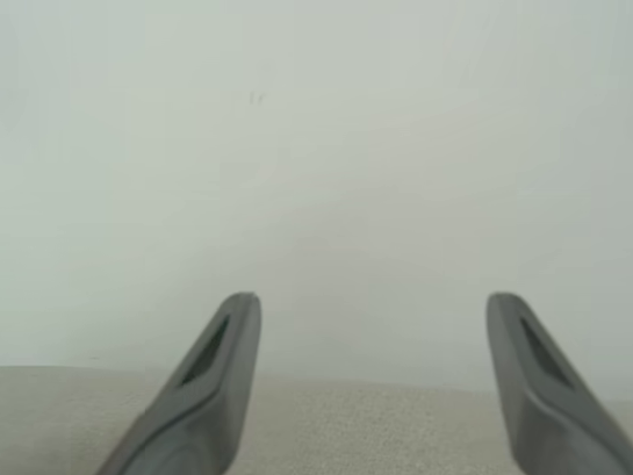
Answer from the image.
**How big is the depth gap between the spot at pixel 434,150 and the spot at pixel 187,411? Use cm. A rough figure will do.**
approx. 52 centimetres

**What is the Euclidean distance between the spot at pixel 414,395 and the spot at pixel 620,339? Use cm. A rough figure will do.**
approx. 26 centimetres

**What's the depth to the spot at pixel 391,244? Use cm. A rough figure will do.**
approx. 64 centimetres

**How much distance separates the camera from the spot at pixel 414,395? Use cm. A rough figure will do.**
approx. 47 centimetres

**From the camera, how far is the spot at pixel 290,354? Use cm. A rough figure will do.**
approx. 74 centimetres

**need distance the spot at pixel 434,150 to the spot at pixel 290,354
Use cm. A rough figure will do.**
approx. 32 centimetres

